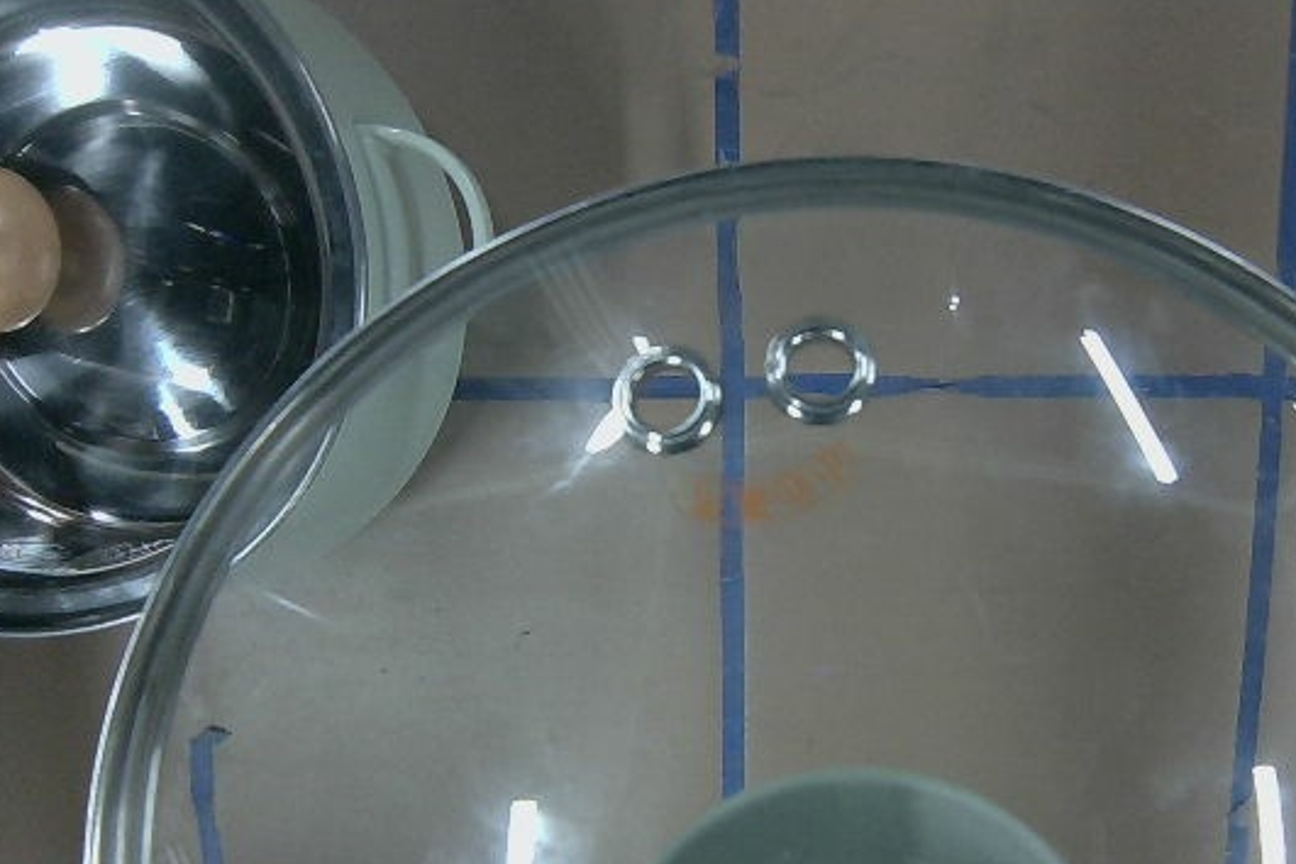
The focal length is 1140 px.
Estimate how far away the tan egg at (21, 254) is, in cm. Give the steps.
Actual size ≈ 5.4 cm
Opposite edges: (21, 179), (21, 325)
Apparent size = 325 − 179 = 146 px
Distance = focal length × actual size / apparent size = 1140 × 5.4 / 146 = 42.2 cm
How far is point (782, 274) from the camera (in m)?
0.429
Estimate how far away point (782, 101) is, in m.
0.469
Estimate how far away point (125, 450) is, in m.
0.445
